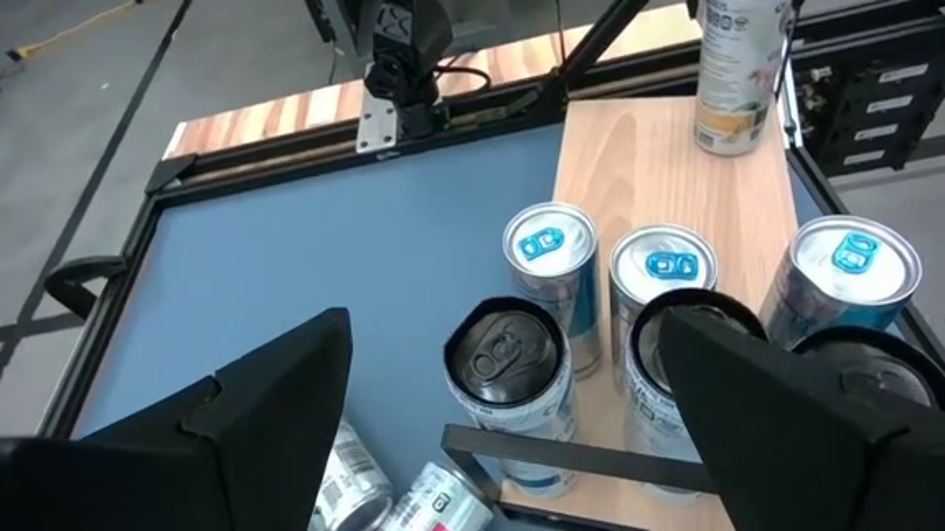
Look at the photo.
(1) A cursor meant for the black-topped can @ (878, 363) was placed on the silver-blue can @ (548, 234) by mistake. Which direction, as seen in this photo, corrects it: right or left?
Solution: right
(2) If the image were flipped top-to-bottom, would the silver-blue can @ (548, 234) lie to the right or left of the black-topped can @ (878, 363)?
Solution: left
